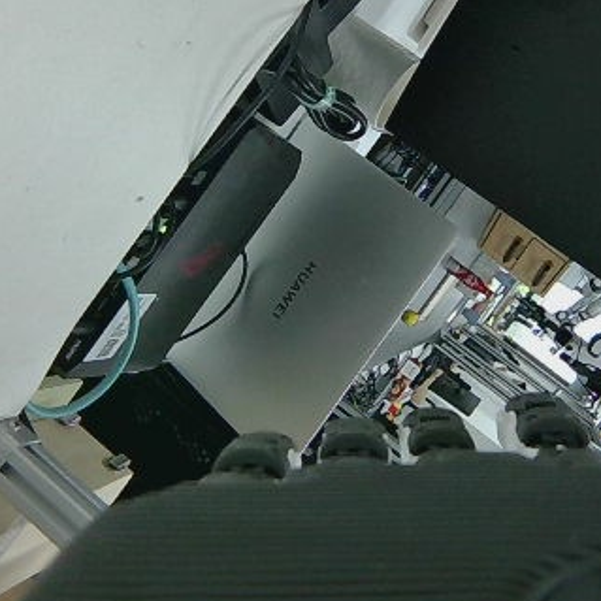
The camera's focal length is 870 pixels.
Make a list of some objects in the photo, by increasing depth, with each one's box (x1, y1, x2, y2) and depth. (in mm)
- coiled black cable: [281, 60, 367, 141]; 765 mm
- silver Huawei laptop: [170, 122, 454, 448]; 903 mm

